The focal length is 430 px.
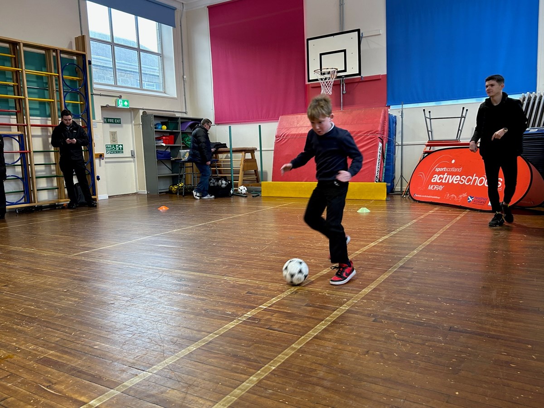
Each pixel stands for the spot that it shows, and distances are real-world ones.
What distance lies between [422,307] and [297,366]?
1.15 metres

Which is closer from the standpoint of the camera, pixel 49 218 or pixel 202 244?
pixel 202 244

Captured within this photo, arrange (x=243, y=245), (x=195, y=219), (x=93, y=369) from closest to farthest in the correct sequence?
(x=93, y=369) < (x=243, y=245) < (x=195, y=219)

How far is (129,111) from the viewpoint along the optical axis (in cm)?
1273

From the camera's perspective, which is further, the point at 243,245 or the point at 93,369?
the point at 243,245

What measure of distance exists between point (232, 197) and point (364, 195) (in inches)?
129

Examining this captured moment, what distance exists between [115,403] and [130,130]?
11.9m

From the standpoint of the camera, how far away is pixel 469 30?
376 inches

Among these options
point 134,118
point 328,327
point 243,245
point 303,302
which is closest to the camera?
point 328,327

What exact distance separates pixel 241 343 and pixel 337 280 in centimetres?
124

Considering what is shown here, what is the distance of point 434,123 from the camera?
10148 millimetres

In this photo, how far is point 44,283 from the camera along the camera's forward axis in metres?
3.74

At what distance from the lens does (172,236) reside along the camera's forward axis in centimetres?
574

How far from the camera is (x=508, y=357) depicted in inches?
84.4

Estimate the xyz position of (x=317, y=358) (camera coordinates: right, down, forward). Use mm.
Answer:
(230, 790, 2215)

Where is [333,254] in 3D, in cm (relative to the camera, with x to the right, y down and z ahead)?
(50, 41, 352)

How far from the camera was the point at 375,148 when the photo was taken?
9562mm

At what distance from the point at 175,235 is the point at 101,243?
0.92 m

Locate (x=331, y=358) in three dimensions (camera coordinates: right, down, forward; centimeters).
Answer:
(30, 79, 221)

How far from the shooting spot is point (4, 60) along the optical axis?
897cm

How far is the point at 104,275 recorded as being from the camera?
3963mm

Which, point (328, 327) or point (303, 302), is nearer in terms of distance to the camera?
point (328, 327)

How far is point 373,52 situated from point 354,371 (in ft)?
32.5
